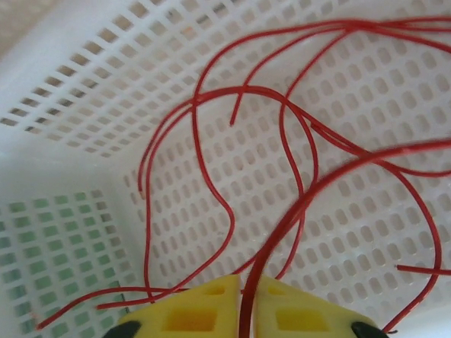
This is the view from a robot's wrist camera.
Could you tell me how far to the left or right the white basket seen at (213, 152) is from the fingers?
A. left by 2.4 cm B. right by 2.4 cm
A
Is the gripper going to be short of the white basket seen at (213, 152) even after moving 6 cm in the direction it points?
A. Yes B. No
A
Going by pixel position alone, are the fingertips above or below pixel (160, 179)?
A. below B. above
A
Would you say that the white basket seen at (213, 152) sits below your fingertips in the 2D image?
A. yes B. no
B
